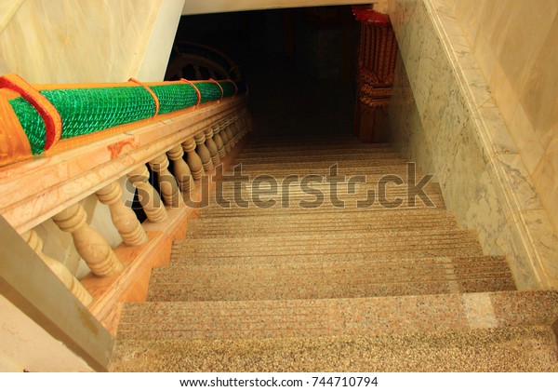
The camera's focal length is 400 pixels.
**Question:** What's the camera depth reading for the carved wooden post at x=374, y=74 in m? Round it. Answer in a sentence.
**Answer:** I'd estimate 3.9 metres.

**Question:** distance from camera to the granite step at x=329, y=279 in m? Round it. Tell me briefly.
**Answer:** Approximately 1.4 metres.

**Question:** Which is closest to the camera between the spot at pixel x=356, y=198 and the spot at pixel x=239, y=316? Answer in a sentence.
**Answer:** The nearer one is the spot at pixel x=239, y=316.

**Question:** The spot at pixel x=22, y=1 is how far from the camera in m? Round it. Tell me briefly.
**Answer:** Somewhere near 1.5 metres.

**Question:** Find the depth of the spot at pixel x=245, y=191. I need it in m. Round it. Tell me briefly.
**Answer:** 2.4 metres.

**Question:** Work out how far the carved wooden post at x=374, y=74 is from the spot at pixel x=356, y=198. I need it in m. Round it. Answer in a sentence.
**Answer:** My estimate is 2.0 metres.

